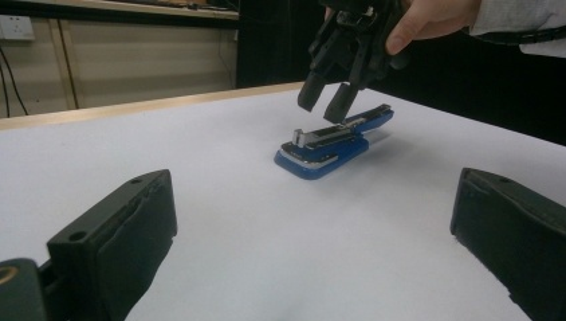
Report the depth value at the surface at <325, 250>. (in metres) A rough figure will do. Return JSON.

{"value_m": 0.21}

Kindly provide the distance between the surface at <366, 214> and the surface at <140, 90>. (in metres) A rough figure will do. Return JSON.

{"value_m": 1.59}

delta depth the surface at <470, 160> vs the surface at <506, 16>? (in metres) A rough figure will do. Return JSON.

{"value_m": 0.12}

Next, the distance between the surface at <325, 250> and the surface at <412, 156>. (in metres) A rough figure will do. Return JSON.

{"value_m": 0.23}

